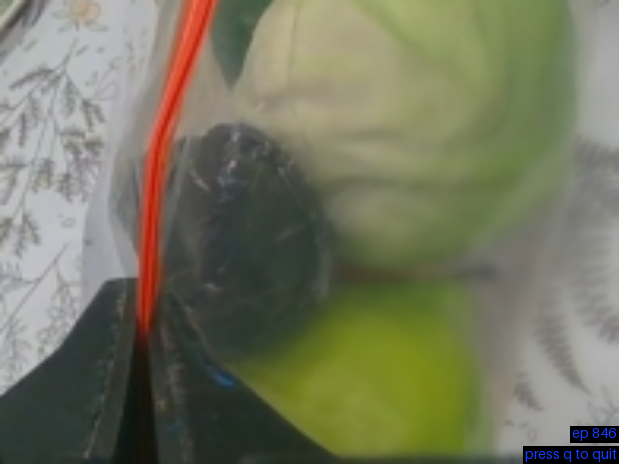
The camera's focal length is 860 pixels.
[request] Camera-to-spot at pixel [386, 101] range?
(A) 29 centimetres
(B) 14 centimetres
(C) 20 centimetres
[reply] C
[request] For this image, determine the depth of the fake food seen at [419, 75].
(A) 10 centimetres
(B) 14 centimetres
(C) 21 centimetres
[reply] C
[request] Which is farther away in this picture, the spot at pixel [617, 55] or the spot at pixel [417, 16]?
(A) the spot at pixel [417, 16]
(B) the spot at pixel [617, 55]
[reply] B
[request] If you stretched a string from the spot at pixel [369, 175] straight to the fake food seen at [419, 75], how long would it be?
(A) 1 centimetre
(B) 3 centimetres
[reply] B
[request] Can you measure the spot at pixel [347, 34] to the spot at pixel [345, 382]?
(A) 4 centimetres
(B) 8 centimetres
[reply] B
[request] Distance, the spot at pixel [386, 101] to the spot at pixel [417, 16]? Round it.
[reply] 2 centimetres.
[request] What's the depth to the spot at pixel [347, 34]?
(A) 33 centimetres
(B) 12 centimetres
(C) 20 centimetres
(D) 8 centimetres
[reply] C
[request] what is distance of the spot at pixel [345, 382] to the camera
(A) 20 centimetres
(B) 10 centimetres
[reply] A
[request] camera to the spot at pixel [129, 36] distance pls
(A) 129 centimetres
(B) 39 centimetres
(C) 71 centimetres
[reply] B
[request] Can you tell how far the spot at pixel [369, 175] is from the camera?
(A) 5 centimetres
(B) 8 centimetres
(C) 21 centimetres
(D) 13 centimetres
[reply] C
